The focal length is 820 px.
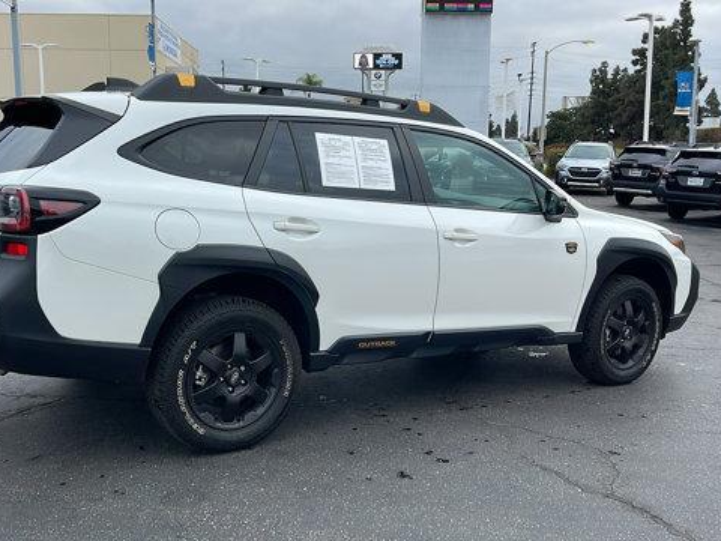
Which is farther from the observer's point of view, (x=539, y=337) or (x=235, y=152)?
(x=539, y=337)

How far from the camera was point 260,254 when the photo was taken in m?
3.93

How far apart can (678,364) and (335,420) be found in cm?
287

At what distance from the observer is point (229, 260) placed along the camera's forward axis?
12.6 ft

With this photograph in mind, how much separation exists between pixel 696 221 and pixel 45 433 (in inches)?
623

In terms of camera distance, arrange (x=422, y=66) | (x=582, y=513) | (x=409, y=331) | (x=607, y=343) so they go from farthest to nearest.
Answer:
(x=422, y=66), (x=607, y=343), (x=409, y=331), (x=582, y=513)

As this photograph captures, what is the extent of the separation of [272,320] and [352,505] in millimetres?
992

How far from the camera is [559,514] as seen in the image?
3610 mm

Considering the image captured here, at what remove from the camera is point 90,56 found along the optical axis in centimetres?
6832

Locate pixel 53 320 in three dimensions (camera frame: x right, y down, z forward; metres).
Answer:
(-1.34, 0.22, 3.52)

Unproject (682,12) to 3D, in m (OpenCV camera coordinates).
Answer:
(24.70, -19.78, 64.08)

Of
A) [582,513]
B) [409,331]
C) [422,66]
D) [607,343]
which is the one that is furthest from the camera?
[422,66]

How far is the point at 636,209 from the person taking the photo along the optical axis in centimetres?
2003

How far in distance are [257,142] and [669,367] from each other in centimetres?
361

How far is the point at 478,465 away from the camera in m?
4.12

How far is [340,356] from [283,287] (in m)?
0.51

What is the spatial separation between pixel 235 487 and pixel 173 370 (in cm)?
61

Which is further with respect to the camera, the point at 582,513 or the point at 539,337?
the point at 539,337

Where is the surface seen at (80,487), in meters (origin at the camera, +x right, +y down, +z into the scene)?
(-1.28, 0.99, 3.69)

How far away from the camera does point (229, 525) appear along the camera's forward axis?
11.2 feet

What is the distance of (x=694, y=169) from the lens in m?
16.3

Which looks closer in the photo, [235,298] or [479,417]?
[235,298]

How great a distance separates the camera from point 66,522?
3.37 m
